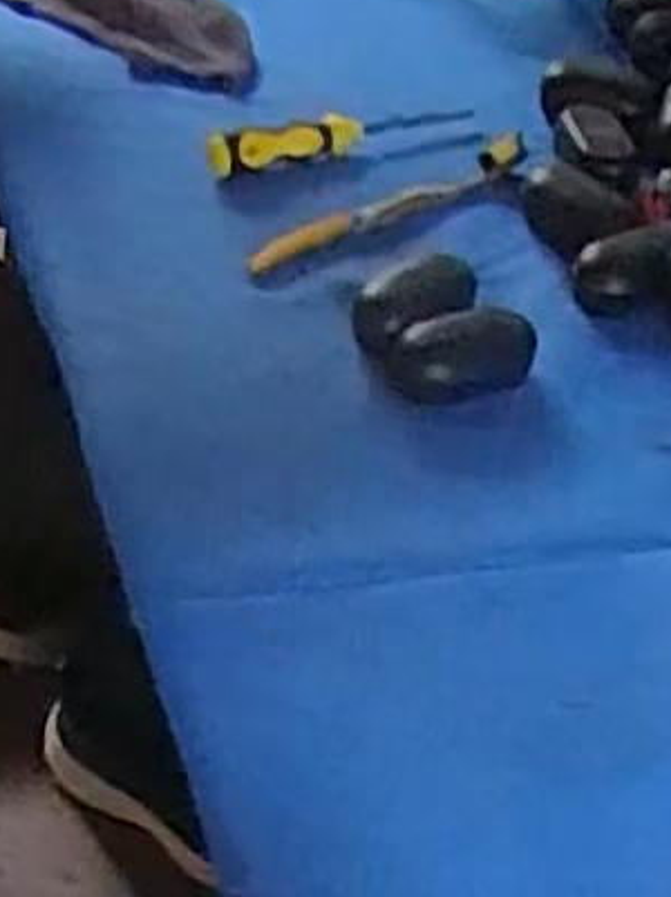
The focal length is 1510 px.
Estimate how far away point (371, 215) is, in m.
0.752
